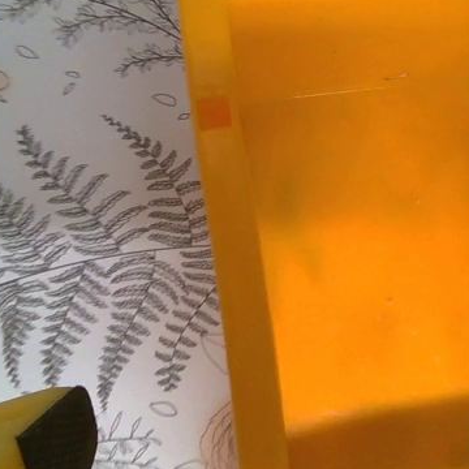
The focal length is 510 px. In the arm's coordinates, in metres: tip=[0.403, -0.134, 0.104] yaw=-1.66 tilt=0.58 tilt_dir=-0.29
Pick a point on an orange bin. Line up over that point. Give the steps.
Orange bin: at (443, 130)
Spot straight below the gripper: (280, 397)
Error right in the picture ≈ 0.073 m
Error up in the picture ≈ 0.081 m
Picture right, in the arm's axes = (cos(yaw), sin(yaw)) = (cos(-1.66), sin(-1.66)) = (-0.089, -0.996)
Picture up, in the arm's axes = (-sin(yaw), cos(yaw)) = (0.996, -0.089)
Move = error right × picture right + error up × picture up = 0.073 × (-0.089, -0.996) + 0.081 × (0.996, -0.089) = (0.074, -0.080) m
Goal = tip + move = (0.403, -0.134) + (0.074, -0.080) = (0.477, -0.214) m
Distance to move = √(0.074² + (-0.080)²) = 0.109 m
Lined up before the move (within 0.02 m)? 0.109 ≥ 0.02, so no
